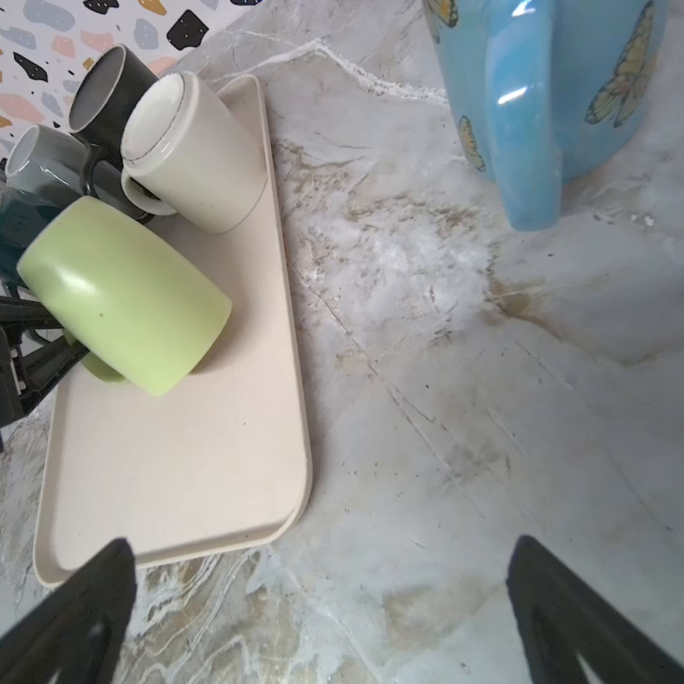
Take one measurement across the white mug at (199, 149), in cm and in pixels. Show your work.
True size ≈ 8.1 cm
Opposite edges: (156, 195), (234, 115)
Size in pixels = √((234 - 156)² + (195 - 115)²) = 112 px
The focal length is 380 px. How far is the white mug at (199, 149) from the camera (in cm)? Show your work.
Distance from the camera = focal length · true size / size in pixels = 380 · 8.1 / 112 = 27.5 cm
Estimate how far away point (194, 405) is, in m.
0.283
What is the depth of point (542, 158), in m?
0.126
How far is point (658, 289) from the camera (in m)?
0.163
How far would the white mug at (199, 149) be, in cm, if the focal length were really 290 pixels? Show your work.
Distance from the camera = focal length · true size / size in pixels = 290 · 8.1 / 112 = 21.0 cm
